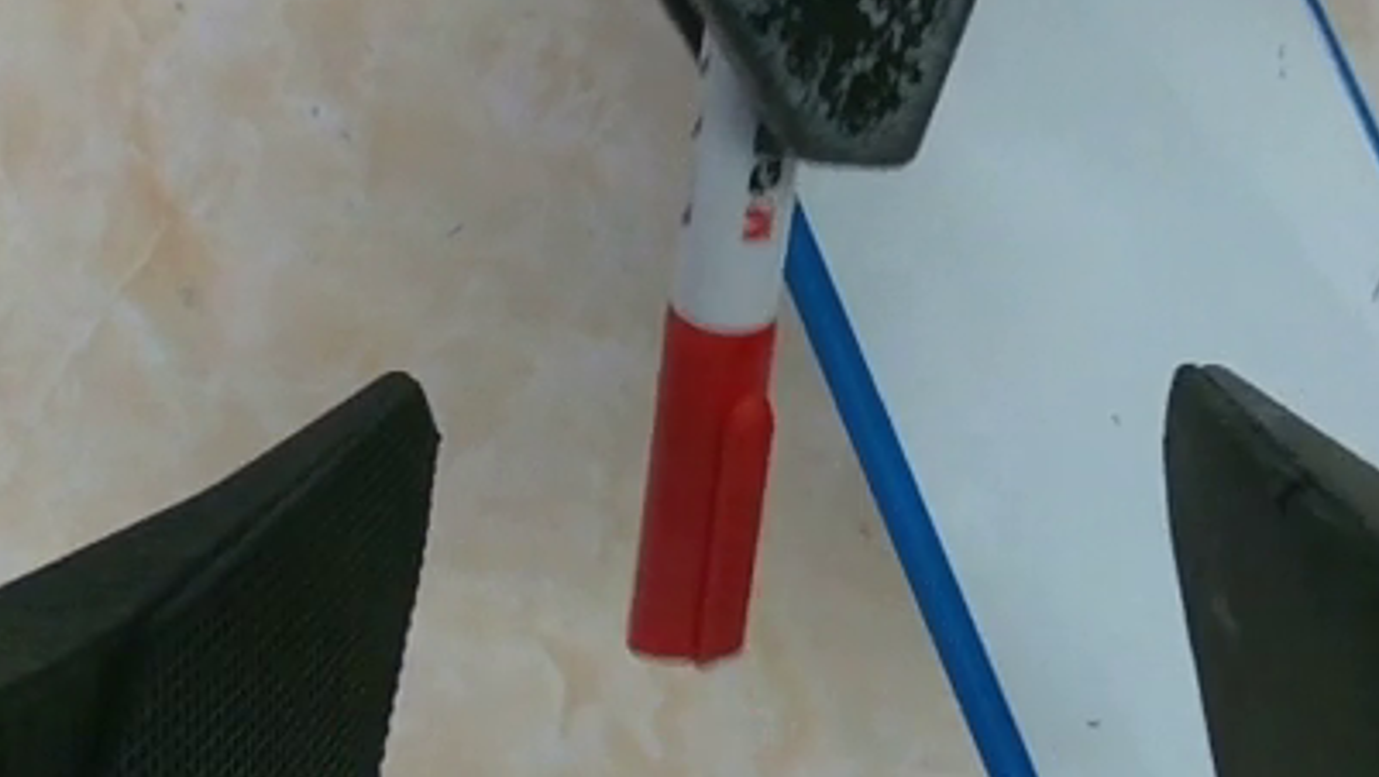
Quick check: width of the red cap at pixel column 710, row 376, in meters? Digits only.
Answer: 0.011
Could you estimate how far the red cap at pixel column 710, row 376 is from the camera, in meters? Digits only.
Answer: 0.140
